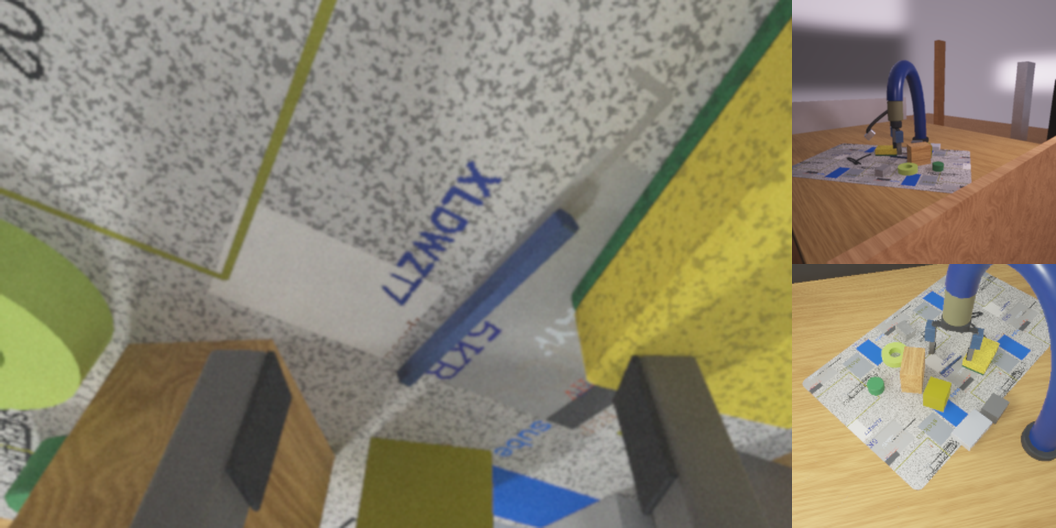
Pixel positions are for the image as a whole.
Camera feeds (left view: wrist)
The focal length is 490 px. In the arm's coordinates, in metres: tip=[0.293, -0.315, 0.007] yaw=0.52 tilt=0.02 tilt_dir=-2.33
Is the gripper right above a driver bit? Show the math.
Driver bit: at (491, 293)
Where the gripper would land: (456, 280)
Offset right in the image ≈ 0.010 m
Offset up in the image ≈ 0.003 m
Image right, in the arm's axes = (cos(yaw), sin(yaw)) = (cos(0.52), sin(0.52)) = (0.868, 0.497)
Image up, in the arm's axes = (-sin(yaw), cos(yaw)) = (-0.497, 0.868)
Move = offset right · image right + offset up · image up = 0.010 · (0.868, 0.497) + 0.003 · (-0.497, 0.868) = (0.007, 0.008) m
Target = tip + move = (0.293, -0.315) + (0.007, 0.008) = (0.300, -0.307) m
Length of the move = √(0.007² + 0.008²) = 0.011 m
Lined up (within 0.02 m)? 0.011 < 0.02, so yes
